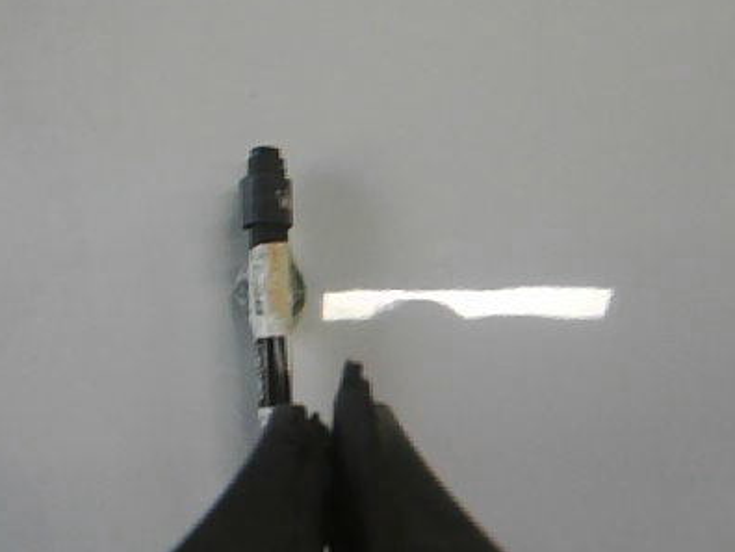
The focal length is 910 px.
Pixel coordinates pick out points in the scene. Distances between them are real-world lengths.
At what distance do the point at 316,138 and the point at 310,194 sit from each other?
0.083ft

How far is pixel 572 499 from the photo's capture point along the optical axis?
0.395 metres

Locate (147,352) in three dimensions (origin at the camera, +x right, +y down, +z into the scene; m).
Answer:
(-0.093, 0.032, 0.384)

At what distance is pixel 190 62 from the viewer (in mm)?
402

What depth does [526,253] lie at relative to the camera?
406 mm

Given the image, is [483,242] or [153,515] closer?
[153,515]

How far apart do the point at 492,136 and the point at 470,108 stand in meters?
0.016

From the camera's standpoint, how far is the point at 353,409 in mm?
116

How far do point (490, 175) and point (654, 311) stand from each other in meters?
0.093

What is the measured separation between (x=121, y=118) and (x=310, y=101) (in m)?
0.084

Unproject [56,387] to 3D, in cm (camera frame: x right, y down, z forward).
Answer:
(-13.0, 4.6, 37.8)

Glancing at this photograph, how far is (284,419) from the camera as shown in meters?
0.117

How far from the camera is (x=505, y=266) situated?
405mm

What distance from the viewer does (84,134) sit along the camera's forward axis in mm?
392

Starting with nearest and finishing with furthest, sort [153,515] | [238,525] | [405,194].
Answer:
[238,525] < [153,515] < [405,194]

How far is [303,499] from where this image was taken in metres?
0.097

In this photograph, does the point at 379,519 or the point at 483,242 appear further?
the point at 483,242

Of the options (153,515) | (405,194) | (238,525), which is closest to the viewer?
(238,525)

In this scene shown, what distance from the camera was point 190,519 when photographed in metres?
0.378

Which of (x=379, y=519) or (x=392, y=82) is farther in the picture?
(x=392, y=82)

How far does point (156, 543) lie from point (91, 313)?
0.099 meters

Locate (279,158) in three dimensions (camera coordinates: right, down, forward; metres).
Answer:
(-0.037, -0.049, 0.380)

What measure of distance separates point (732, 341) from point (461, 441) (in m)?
0.129
